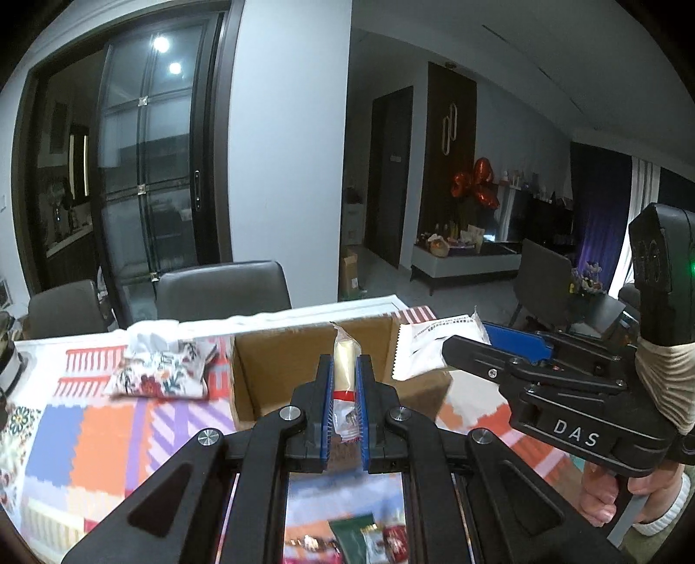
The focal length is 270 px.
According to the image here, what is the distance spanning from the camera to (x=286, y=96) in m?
1.036

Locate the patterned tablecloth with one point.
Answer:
[108,429]

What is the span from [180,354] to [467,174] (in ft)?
9.232

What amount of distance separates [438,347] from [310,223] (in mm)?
1324

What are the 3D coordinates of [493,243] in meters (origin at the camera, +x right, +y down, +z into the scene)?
(1.790, -0.626, 2.824)

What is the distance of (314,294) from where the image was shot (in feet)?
5.239

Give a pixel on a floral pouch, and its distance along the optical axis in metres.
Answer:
(160, 373), 0.363 metres

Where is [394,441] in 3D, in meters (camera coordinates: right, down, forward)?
(0.015, 0.044, 0.071)

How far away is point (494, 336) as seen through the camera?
0.536 ft

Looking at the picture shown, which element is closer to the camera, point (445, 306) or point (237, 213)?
point (237, 213)

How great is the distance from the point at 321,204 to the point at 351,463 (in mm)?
1291

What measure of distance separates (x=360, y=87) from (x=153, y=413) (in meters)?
3.938

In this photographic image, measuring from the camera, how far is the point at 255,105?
1007mm

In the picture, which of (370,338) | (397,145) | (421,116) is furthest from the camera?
(397,145)

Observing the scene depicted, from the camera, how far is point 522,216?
2.901 m

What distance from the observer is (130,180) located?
3.256 feet

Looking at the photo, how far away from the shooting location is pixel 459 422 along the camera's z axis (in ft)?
1.242

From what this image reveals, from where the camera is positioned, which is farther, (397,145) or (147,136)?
(397,145)

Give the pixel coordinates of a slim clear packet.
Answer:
(345, 368)

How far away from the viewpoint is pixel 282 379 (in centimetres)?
37.5
